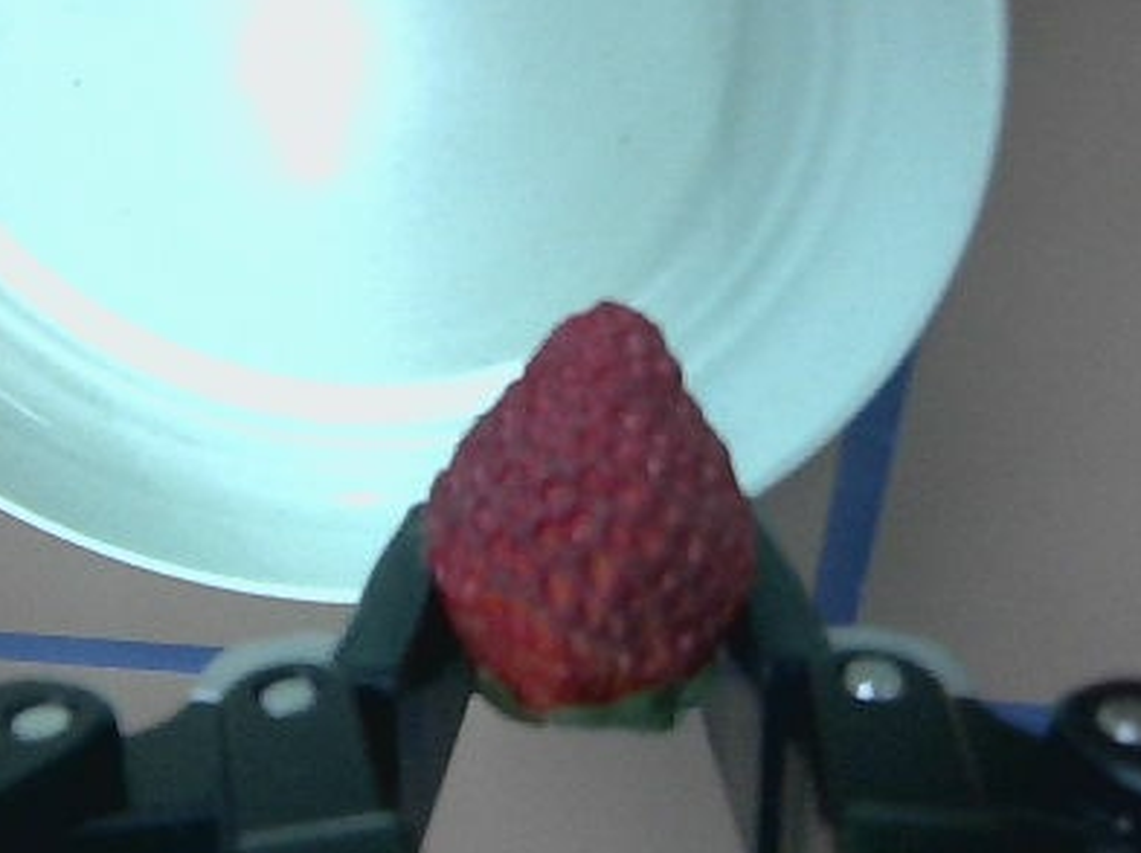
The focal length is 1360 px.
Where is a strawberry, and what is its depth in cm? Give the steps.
Position in the image: (587, 517)
Edges: (519, 382), (672, 720)
Span in pixels = sqrt((672 - 519)**2 + (720 - 382)**2) = 371 px
Actual span ~ 3.8 cm
Distance = focal length * actual span / span in pixels = 1360 * 3.8 / 371 = 13.9 cm
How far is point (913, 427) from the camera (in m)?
0.26
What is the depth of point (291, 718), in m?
0.11
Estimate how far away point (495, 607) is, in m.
0.13
